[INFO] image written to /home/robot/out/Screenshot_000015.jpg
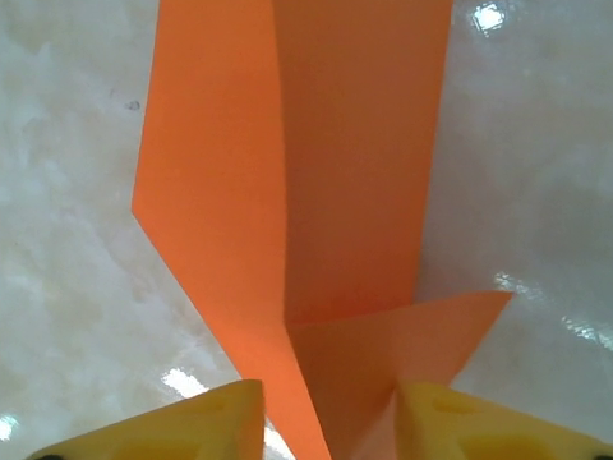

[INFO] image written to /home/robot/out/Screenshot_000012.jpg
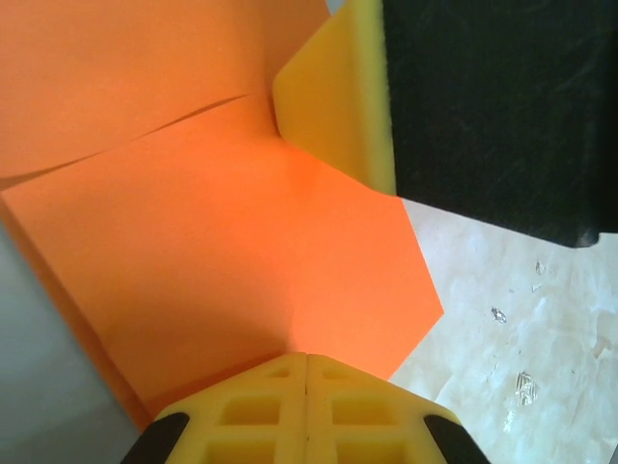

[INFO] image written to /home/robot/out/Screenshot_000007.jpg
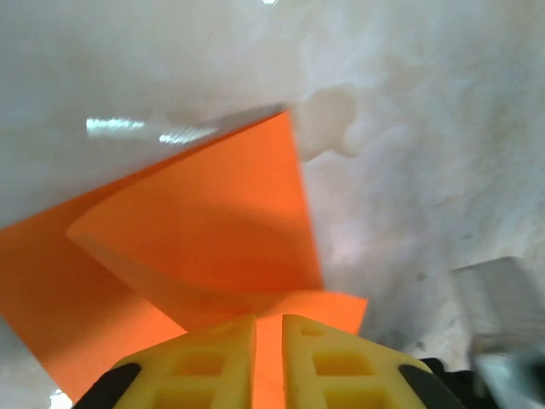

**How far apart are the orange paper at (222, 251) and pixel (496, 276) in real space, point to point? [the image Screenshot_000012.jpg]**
12.4 centimeters.

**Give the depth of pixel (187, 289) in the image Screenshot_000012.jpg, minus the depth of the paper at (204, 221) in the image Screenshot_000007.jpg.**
-2.4 centimeters.

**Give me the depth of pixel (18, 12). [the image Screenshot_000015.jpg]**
19.2 centimeters.

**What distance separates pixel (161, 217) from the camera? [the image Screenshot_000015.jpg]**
17.3 centimeters.

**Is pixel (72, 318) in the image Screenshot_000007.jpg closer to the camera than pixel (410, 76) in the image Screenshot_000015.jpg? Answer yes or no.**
Yes.

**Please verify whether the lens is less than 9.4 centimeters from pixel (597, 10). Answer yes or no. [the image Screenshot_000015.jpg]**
No.

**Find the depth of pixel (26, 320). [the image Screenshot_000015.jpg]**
18.6 centimeters.

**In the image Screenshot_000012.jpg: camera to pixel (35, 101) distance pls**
6.7 centimeters.

